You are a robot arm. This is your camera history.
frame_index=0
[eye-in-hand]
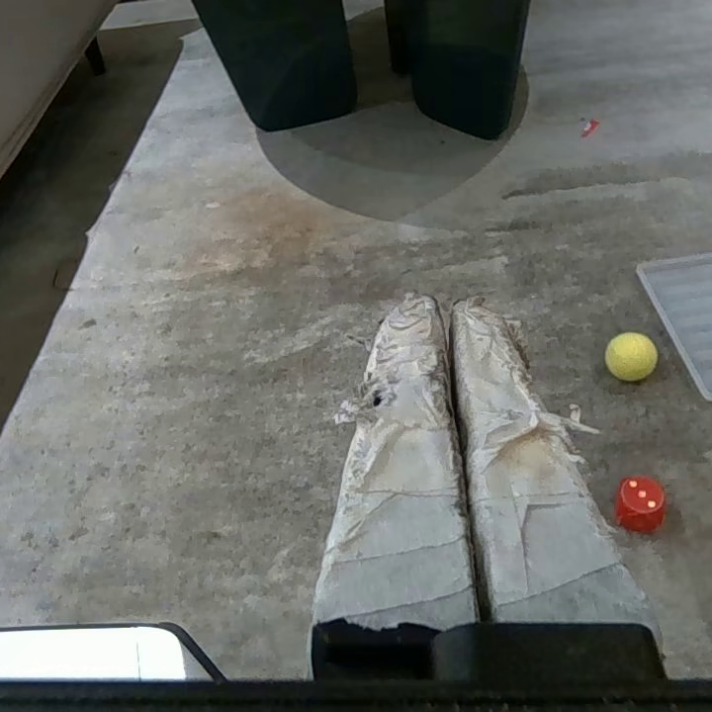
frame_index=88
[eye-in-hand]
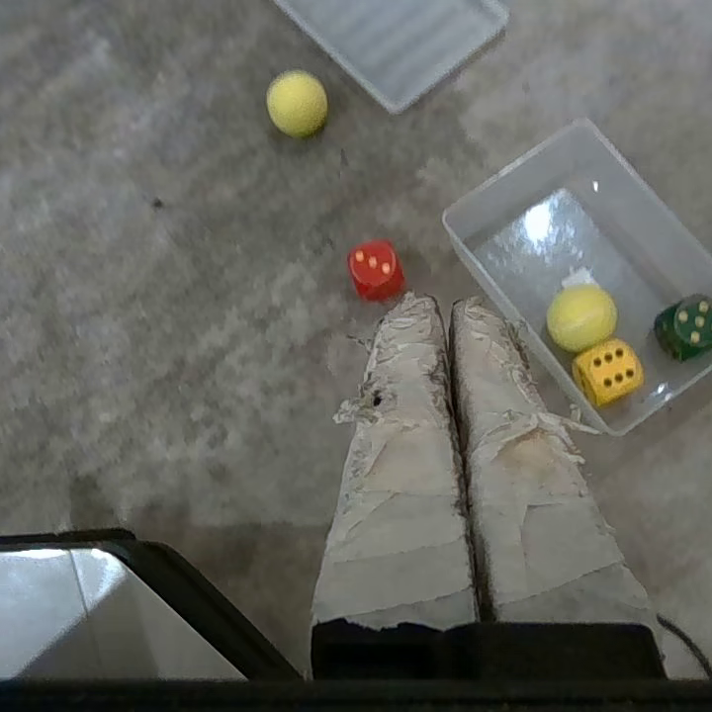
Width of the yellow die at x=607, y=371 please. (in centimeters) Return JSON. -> {"result_cm": 5.9}
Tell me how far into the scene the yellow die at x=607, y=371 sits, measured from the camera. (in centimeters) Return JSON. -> {"result_cm": 58.0}
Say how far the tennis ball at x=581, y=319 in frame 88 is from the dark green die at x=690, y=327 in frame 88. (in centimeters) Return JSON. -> {"result_cm": 10.1}
